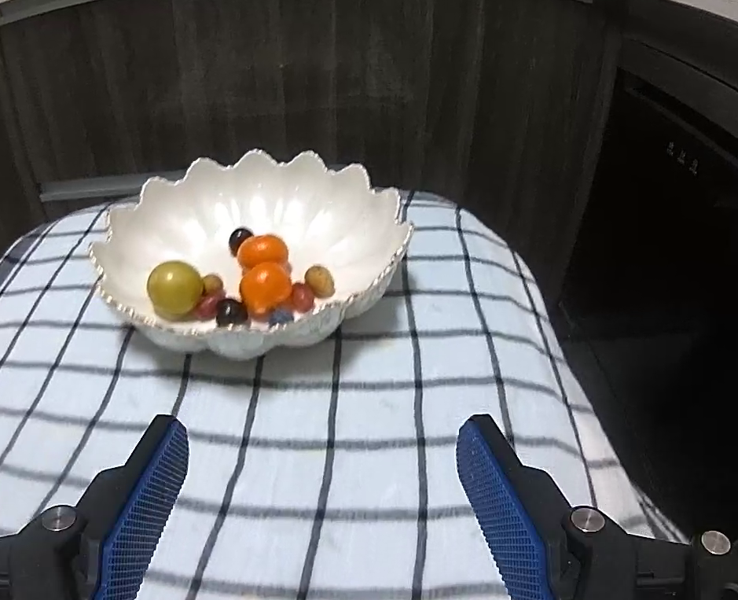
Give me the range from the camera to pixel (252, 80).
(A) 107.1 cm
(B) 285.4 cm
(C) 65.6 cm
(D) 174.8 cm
C
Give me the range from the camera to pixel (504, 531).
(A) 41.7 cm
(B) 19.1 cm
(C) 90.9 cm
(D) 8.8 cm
D
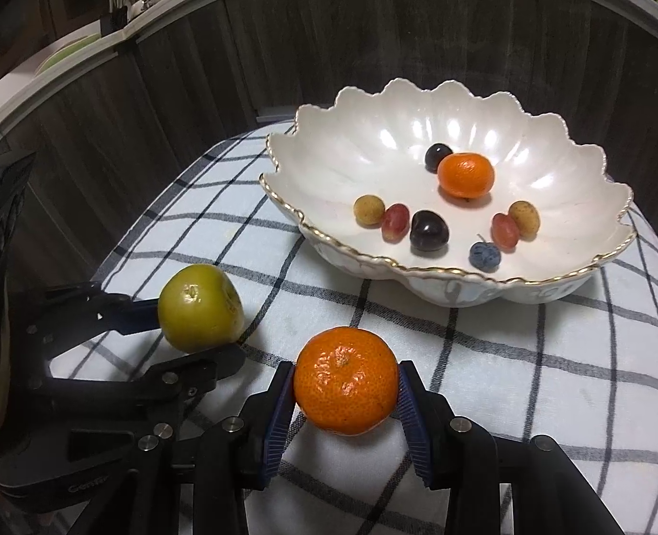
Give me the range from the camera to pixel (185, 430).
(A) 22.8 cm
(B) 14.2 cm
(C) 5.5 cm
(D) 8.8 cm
B
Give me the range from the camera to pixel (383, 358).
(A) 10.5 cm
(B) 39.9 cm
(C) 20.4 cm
A
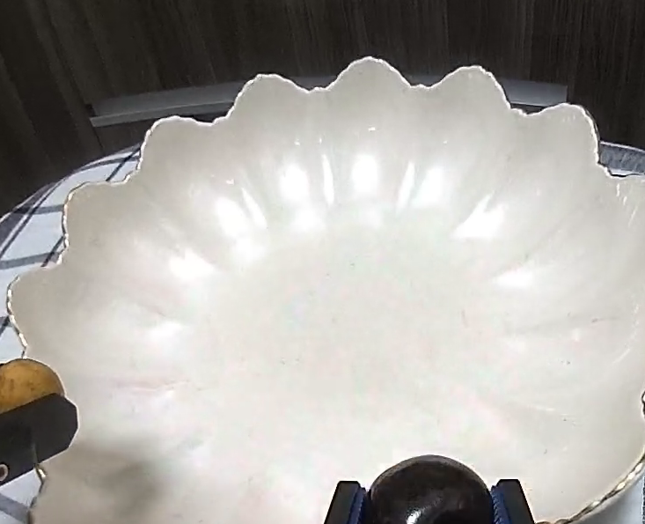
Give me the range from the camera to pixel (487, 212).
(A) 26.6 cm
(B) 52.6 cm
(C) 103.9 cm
A
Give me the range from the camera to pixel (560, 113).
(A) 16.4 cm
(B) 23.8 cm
B
